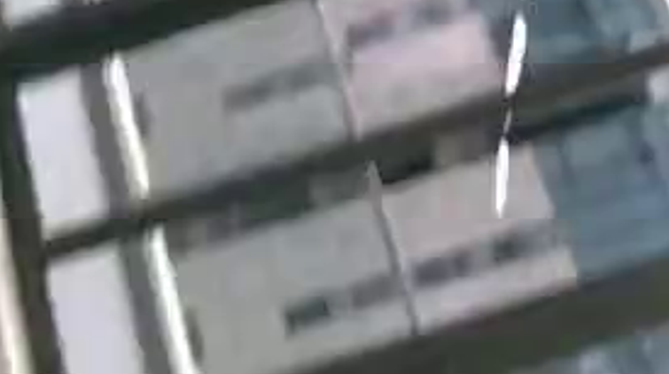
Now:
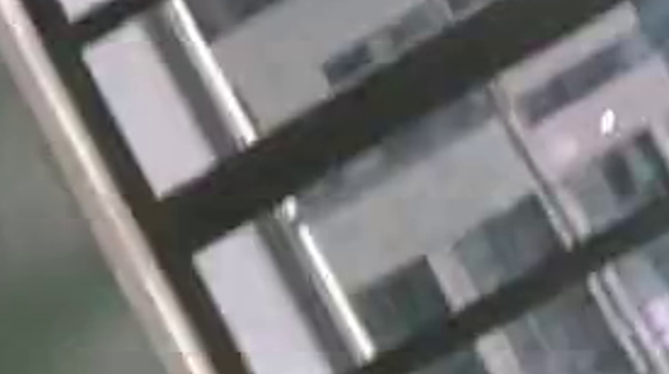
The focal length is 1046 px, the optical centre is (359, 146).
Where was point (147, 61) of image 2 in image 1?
[107, 279]
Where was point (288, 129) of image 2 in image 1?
out of view
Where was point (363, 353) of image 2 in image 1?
out of view
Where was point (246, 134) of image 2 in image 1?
out of view
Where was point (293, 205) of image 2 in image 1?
out of view
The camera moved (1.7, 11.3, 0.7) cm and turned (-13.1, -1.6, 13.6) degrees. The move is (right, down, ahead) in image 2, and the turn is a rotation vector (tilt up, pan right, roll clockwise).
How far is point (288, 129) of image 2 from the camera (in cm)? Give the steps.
Match in image 1: out of view, so can't triangulate
Estimated depth ~ 276.5 cm
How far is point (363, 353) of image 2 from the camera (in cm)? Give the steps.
Match in image 1: out of view, so can't triangulate
Estimated depth ~ 266.4 cm
